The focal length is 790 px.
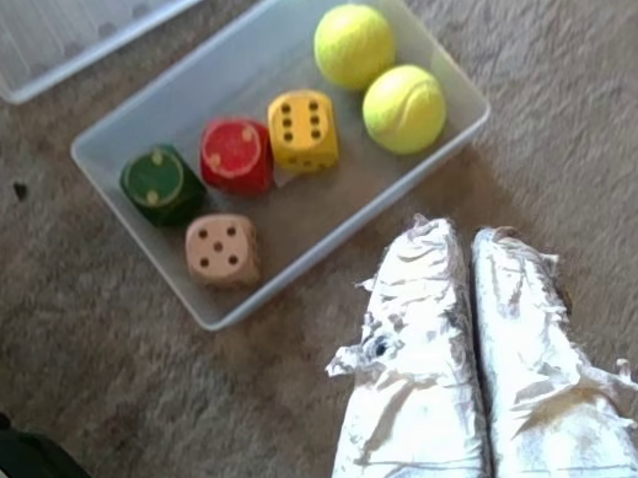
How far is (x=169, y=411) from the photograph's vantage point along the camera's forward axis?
2.081 ft

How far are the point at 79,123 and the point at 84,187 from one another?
5.5cm

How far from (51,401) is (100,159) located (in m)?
0.197

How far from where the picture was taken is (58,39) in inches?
27.82

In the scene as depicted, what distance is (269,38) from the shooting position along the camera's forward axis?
655 millimetres

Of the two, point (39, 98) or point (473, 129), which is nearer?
point (473, 129)

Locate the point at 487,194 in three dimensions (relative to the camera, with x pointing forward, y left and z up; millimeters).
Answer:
(642, -138, 36)

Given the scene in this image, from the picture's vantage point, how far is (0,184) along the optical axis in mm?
689

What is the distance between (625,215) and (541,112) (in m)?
0.110

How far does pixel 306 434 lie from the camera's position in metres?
0.618

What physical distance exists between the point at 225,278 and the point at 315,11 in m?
0.231

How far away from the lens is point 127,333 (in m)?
0.651

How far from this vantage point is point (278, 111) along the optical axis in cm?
62.1

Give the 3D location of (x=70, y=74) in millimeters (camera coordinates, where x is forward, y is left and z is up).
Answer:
(700, 207, 137)

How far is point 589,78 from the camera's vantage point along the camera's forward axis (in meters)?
0.654

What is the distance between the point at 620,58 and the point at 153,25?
395 millimetres

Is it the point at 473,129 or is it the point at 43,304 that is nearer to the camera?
the point at 473,129

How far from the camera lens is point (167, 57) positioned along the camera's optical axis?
69.7 cm

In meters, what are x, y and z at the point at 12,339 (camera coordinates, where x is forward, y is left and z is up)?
(0.660, 0.246, -0.083)

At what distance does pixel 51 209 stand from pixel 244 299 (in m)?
0.185
